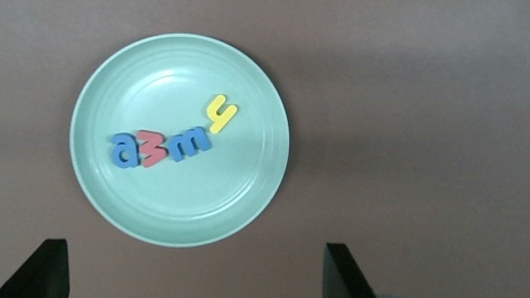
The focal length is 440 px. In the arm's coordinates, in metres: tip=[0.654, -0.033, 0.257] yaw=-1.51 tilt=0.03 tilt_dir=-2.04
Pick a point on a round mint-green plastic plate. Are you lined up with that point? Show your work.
Round mint-green plastic plate: at (159, 84)
Spot straight below the gripper: (206, 138)
Gap right in the picture ≈ -0.042 m
Gap up in the picture ≈ 0.053 m
Picture right, in the arm's axes = (cos(yaw), sin(yaw)) = (cos(-1.51), sin(-1.51)) = (0.061, -0.998)
Picture up, in the arm's axes = (-sin(yaw), cos(yaw)) = (0.998, 0.061)
Move = gap right × picture right + gap up × picture up = -0.042 × (0.061, -0.998) + 0.053 × (0.998, 0.061) = (0.050, 0.045) m
New position = tip + move = (0.654, -0.033) + (0.050, 0.045) = (0.704, 0.012) m
Length of the move = √(0.050² + 0.045²) = 0.067 m
Lined up (within 0.02 m)? 0.067 ≥ 0.02, so no
